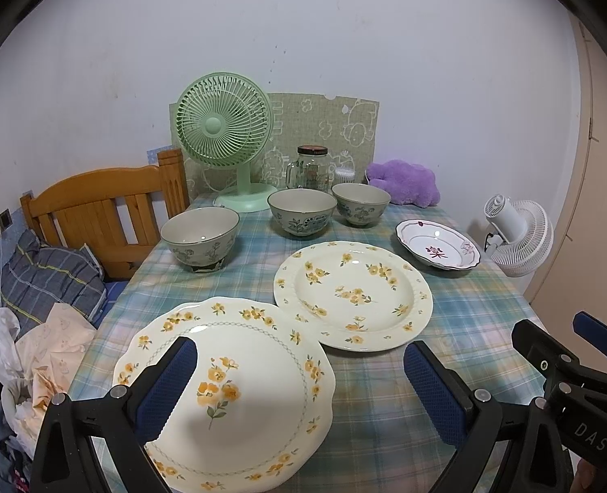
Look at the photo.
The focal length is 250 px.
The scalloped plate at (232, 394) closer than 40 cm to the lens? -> Yes.
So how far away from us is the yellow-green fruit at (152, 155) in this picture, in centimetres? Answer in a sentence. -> I'd need a view that shows the yellow-green fruit, and this one doesn't.
